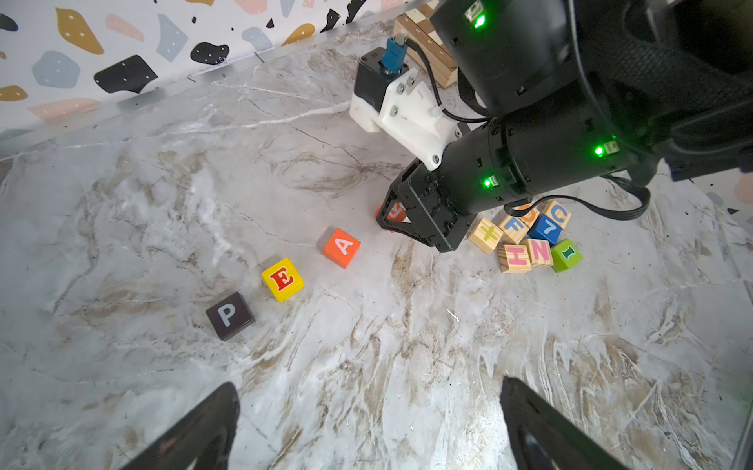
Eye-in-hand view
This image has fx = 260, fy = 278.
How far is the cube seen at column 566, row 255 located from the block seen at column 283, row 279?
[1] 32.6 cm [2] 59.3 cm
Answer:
1
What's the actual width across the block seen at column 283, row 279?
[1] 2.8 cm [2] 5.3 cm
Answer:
1
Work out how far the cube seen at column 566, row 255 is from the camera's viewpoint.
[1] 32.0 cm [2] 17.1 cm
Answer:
1
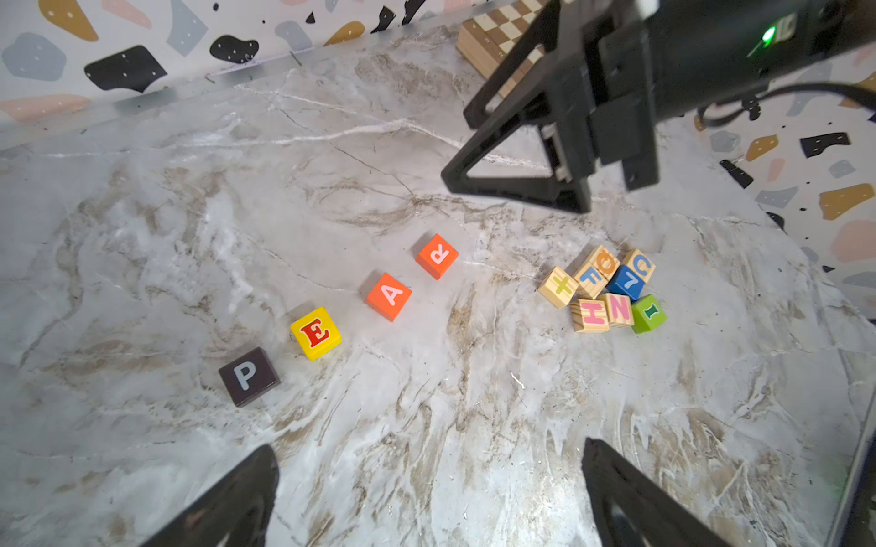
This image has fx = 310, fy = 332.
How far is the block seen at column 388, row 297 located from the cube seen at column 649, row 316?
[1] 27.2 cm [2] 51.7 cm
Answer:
1
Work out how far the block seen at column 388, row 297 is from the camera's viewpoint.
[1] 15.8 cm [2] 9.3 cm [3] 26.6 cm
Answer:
3
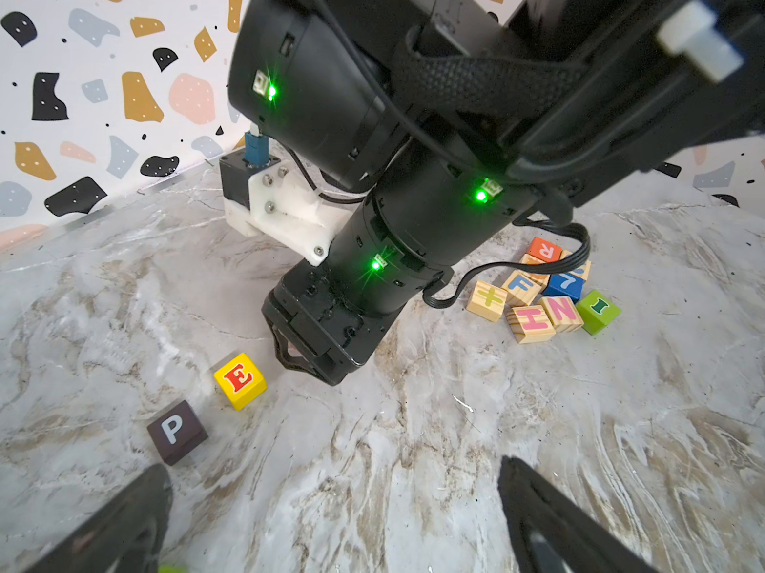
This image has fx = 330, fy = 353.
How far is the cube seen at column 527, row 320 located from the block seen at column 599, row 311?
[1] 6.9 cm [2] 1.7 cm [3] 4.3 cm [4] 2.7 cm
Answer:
1
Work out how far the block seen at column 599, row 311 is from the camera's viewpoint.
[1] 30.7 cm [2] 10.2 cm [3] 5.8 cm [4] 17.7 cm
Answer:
1
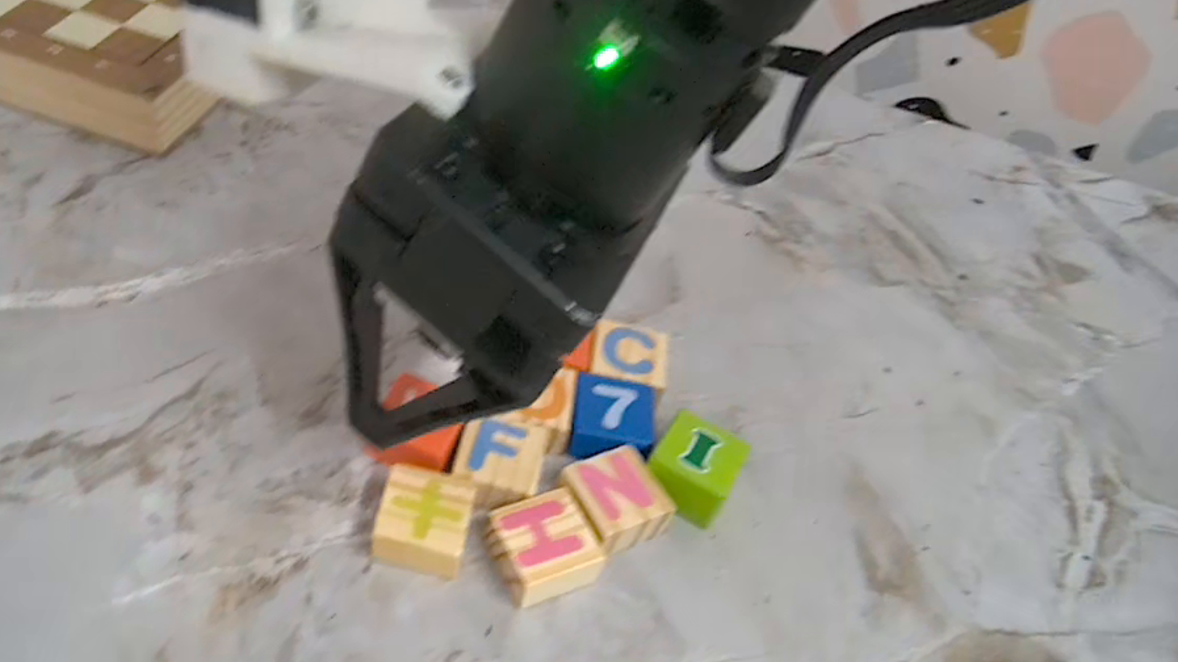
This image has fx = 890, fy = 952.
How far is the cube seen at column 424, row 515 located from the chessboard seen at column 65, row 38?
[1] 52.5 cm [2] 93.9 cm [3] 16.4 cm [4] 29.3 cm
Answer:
4
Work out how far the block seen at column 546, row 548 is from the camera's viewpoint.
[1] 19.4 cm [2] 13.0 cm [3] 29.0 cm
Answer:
3
